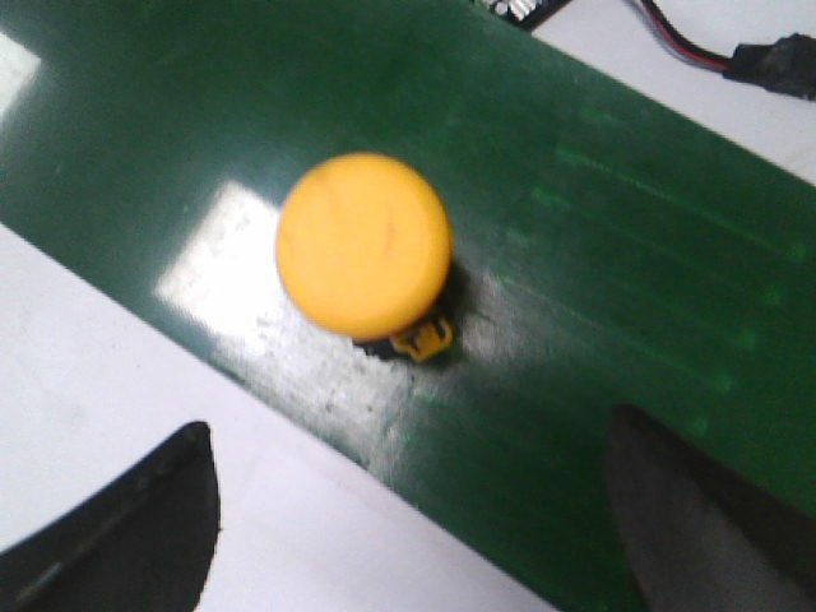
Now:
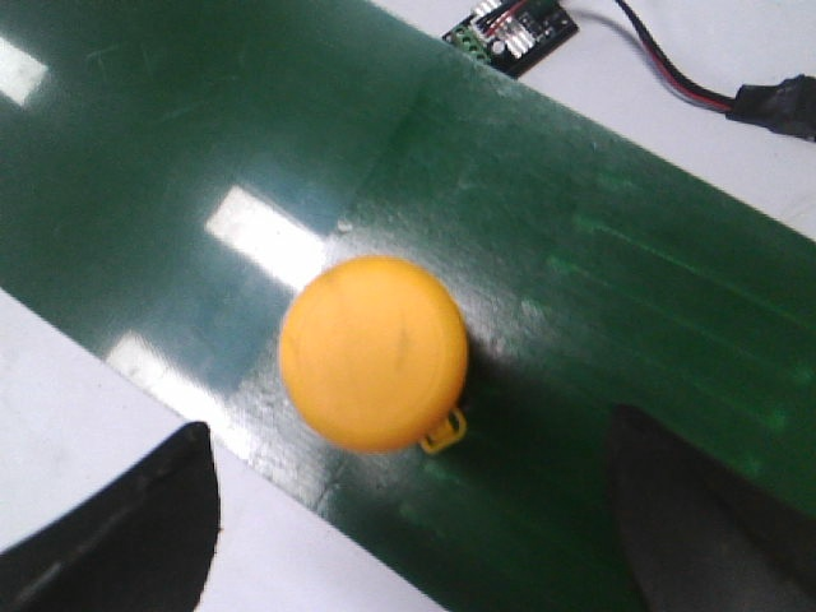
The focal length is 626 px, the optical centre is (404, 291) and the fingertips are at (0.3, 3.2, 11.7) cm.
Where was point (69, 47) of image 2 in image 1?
out of view
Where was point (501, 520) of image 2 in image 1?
[487, 439]
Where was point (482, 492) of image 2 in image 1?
[468, 413]
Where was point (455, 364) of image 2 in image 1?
[438, 260]
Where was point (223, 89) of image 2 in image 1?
[217, 31]
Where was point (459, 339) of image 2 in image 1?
[442, 238]
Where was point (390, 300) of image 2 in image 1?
[378, 194]
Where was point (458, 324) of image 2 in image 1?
[442, 224]
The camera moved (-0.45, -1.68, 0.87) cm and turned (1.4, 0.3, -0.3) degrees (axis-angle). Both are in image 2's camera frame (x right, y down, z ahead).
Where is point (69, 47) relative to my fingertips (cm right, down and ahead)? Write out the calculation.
In image 1: out of view, so can't triangulate
Depth ≈ 22.4 cm
Right of the camera ≈ -11.8 cm
Down from the camera ≈ -8.6 cm
Offset = (right, down, depth) − fingertips = (-11.8, -8.6, 22.4) − (0.3, 3.2, 11.7) = (-12.1, -11.8, 10.7) cm
Between the fingers? no
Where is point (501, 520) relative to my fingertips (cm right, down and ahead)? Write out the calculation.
In image 1: (487, 439)
Lens distortion: small
Without the rotation = (487, 439) rotated by (-1.4, -0.3, 0.3) degrees = (483, 456)
Disparity in y = 456 − 520 = -64 px
Pixels from centre = 456 − 291 = 165 px
Depth = (focal length × move down − pixels from centre × move ahead) ÷ disparity = (626 × (-1.68) − 165 × 0.87) ÷ (-64) = (-1051.68 − 143.55) ÷ (-64) = -1195.23 ÷ (-64) = 18.7 cm
Right of the camera = (x − centre x) × depth ÷ focal length = (501 − 404) × 18.7 ÷ 626 = 2.9 cm
Down from the camera = (y − centre y) × depth ÷ focal length = (520 − 291) × 18.7 ÷ 626 = 6.8 cm
Offset = (right, down, depth) − fingertips = (2.9, 6.8, 18.7) − (0.3, 3.2, 11.7) = (2.6, 3.6, 7.0) cm
Between the fingers? no
